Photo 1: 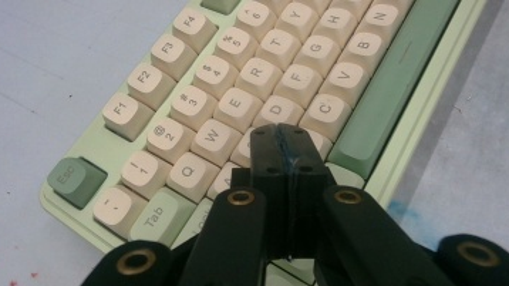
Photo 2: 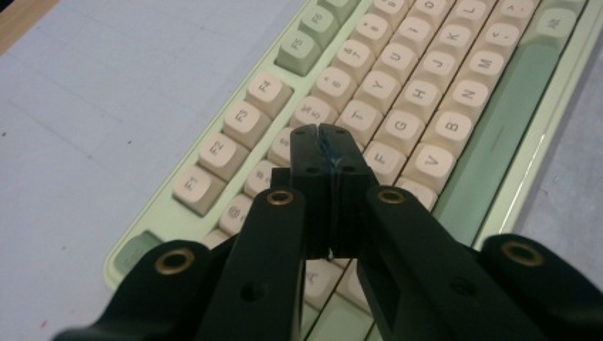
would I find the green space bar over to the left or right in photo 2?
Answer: Right.
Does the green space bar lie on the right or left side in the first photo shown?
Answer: Right.
